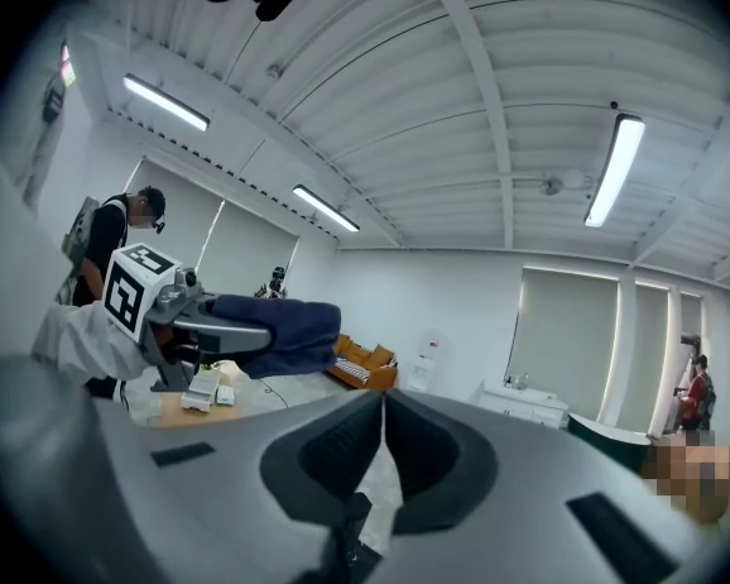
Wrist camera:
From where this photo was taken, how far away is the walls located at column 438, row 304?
About 114.9 inches.
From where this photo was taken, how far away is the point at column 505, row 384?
About 77.2 inches.
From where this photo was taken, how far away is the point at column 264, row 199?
About 130.8 inches.
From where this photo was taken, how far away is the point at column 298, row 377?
About 113.1 inches.
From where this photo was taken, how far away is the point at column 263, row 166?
About 92.6 inches.
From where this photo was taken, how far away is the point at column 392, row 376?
About 115.8 inches.
